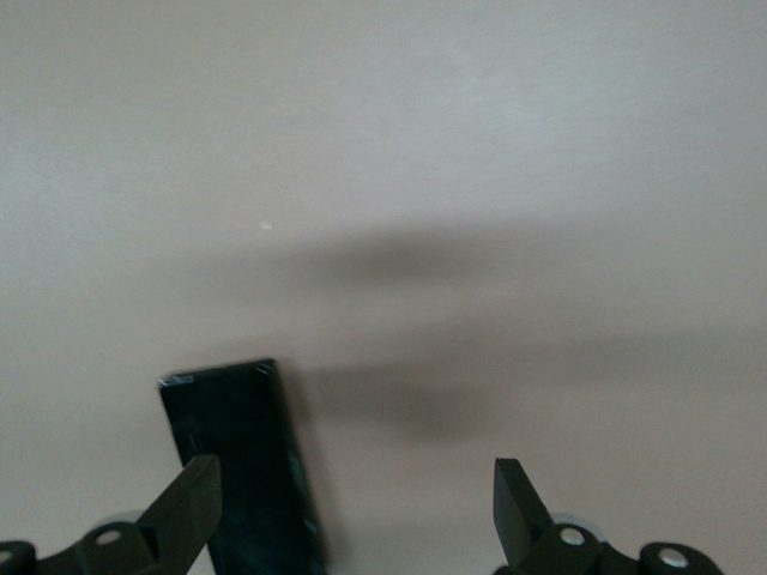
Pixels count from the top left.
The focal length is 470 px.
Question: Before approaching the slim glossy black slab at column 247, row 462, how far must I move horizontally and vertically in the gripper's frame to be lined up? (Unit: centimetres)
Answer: left 7.2, down 4.7

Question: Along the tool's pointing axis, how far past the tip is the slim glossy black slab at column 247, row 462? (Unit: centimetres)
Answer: 10.3

